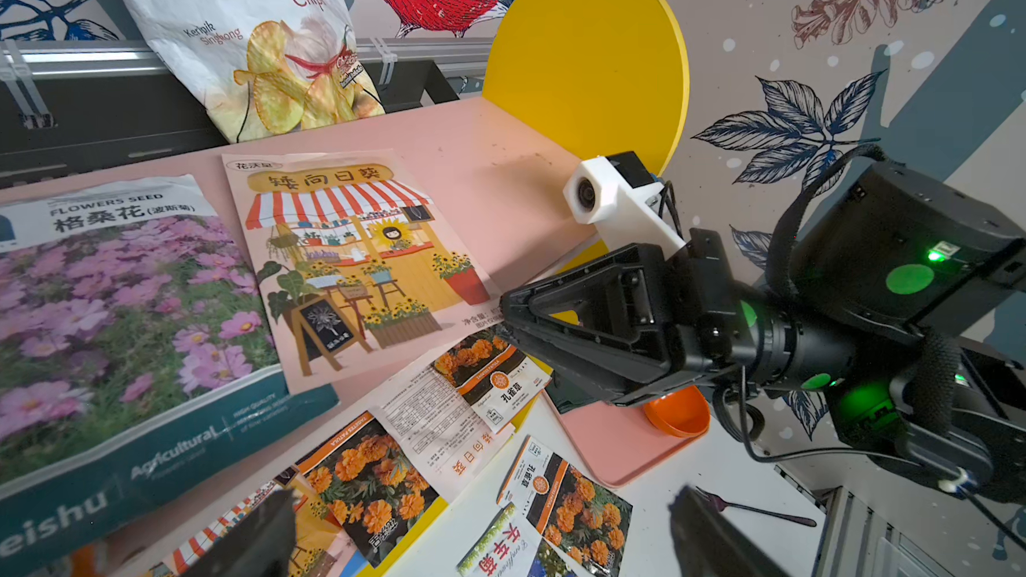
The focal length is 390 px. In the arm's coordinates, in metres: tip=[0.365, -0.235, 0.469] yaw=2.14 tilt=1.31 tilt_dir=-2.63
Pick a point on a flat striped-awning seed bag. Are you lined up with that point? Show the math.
Flat striped-awning seed bag: pixel (349, 256)
Going straight down, the gripper lands at: (455, 560)
Error right in the picture ≈ -0.064 m
Error up in the picture ≈ 0.128 m
Picture right, in the arm's axes = (cos(yaw), sin(yaw)) = (cos(2.14), sin(2.14)) = (-0.539, 0.842)
Picture up, in the arm's axes = (-sin(yaw), cos(yaw)) = (-0.842, -0.539)
Move = error right * picture right + error up * picture up = -0.064 * (-0.539, 0.842) + 0.128 * (-0.842, -0.539) = (-0.073, -0.123) m
New position = tip + move = (0.365, -0.235) + (-0.073, -0.123) = (0.292, -0.358) m
Length of the move = sqrt((-0.073)^2 + (-0.123)^2) = 0.143 m
Lined up (within 0.02 m)? 0.143 >= 0.02, so no
